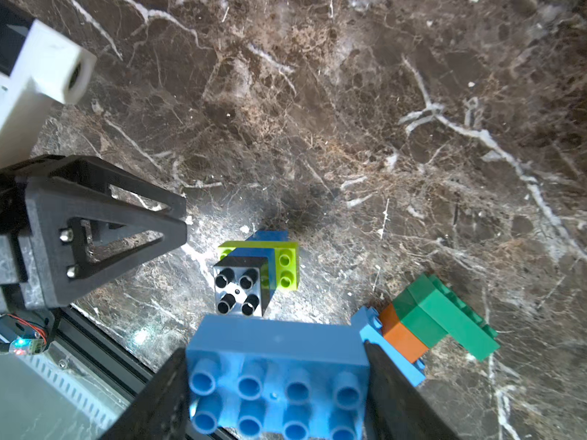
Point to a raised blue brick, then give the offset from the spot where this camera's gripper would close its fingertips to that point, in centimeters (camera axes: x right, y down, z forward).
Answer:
(277, 342), offset (0.0, -0.8, -0.4)

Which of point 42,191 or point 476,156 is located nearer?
point 42,191

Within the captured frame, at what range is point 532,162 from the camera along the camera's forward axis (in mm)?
207

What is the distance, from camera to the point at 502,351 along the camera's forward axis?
23.5 cm

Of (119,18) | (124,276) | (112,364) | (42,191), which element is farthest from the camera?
(112,364)

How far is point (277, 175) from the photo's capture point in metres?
0.237

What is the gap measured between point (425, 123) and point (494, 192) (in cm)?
7.7

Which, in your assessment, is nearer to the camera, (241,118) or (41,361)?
(241,118)

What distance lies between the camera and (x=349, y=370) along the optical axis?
84 mm

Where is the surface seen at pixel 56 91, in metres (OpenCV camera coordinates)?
(-0.129, -0.065, 0.125)

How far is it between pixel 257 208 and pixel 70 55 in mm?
164

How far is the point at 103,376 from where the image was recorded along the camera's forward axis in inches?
12.32

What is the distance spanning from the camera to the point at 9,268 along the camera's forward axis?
0.377 feet

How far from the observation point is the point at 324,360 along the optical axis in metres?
0.084

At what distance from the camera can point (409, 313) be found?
20.9cm

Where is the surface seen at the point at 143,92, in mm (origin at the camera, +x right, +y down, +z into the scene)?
(-154, -122, 241)

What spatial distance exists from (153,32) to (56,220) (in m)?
0.203

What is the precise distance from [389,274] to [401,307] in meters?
0.028
